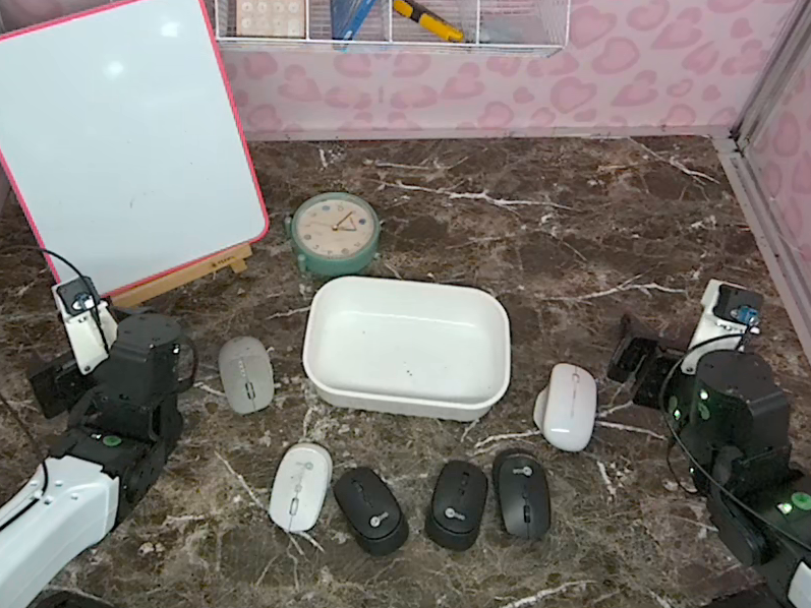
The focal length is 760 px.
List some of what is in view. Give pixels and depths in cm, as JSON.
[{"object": "black ribbed mouse", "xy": [522, 482], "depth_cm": 85.5}, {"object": "green alarm clock", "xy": [334, 233], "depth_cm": 107.4}, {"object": "yellow utility knife", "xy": [409, 8], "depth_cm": 99.9}]
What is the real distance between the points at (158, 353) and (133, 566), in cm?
31.1
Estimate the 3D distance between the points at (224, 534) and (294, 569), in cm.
8.7
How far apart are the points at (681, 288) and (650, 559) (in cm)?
37.5
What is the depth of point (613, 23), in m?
1.12
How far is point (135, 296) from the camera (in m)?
0.98
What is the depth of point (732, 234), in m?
1.10
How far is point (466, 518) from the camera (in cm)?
82.5
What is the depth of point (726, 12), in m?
1.10
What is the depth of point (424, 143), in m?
1.22
